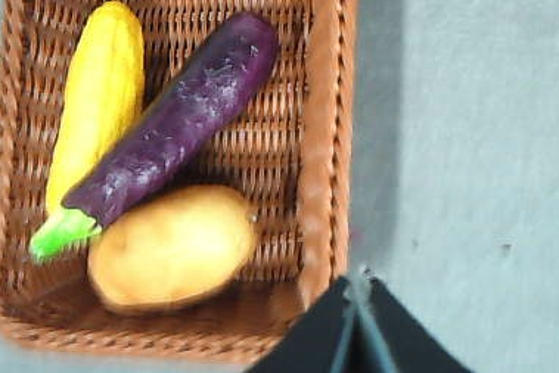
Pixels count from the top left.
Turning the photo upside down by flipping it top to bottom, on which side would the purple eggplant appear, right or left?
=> left
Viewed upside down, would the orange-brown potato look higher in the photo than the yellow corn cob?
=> yes
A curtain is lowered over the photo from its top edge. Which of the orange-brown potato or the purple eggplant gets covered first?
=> the purple eggplant
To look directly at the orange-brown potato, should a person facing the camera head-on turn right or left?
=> right
